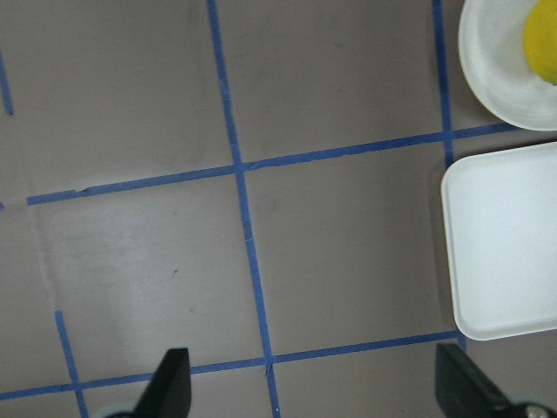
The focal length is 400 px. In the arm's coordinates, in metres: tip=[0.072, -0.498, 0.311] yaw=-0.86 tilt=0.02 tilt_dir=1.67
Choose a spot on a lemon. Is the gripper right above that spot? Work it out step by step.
Lemon: at (540, 28)
Spot straight below the gripper: (294, 231)
Offset right in the picture ≈ 0.242 m
Offset up in the picture ≈ 0.202 m
Picture right, in the arm's axes = (cos(yaw), sin(yaw)) = (cos(-0.86), sin(-0.86)) = (0.652, -0.758)
Picture up, in the arm's axes = (-sin(yaw), cos(yaw)) = (0.758, 0.652)
Move = offset right × picture right + offset up × picture up = 0.242 × (0.652, -0.758) + 0.202 × (0.758, 0.652) = (0.311, -0.052) m
Target = tip + move = (0.072, -0.498) + (0.311, -0.052) = (0.383, -0.550) m
Length of the move = √(0.311² + (-0.052)²) = 0.315 m
Lined up (within 0.02 m)? 0.315 ≥ 0.02, so no
